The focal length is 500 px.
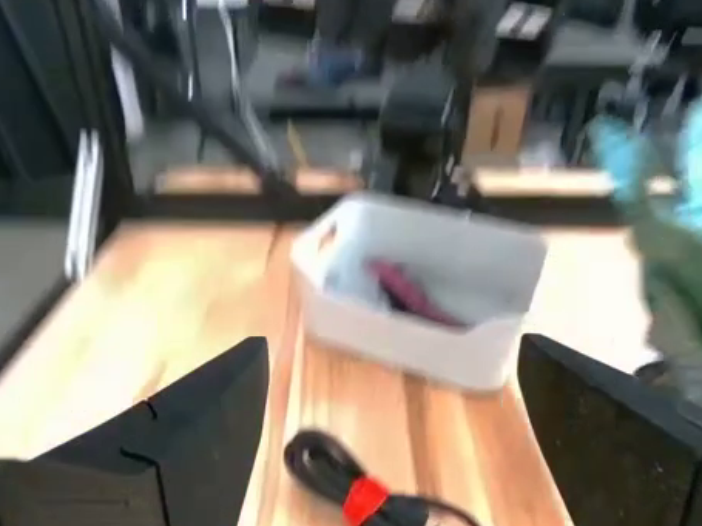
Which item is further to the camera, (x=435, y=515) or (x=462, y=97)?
(x=462, y=97)

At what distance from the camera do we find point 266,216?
0.613m

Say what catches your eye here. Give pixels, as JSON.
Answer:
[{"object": "red-orange tie", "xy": [366, 500]}, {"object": "magenta-red cable", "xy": [408, 293]}]

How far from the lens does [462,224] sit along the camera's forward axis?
1.500 ft

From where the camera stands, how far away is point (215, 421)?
74 millimetres

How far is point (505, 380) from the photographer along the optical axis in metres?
0.386

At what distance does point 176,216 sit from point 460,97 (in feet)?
1.183

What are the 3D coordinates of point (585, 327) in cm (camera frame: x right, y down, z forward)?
(21.6, 6.0, 45.7)

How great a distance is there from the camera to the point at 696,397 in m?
0.262

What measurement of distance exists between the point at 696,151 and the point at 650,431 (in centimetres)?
26.6

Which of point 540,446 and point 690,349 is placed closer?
point 540,446

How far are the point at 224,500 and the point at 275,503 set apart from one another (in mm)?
253

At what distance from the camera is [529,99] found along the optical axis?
10.160 feet

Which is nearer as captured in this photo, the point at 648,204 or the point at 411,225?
the point at 648,204

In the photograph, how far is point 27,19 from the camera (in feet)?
7.741

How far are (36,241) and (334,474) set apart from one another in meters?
0.484

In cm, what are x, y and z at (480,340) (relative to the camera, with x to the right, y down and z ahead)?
(9.2, 5.5, 35.4)

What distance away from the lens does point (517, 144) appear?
323.8 cm
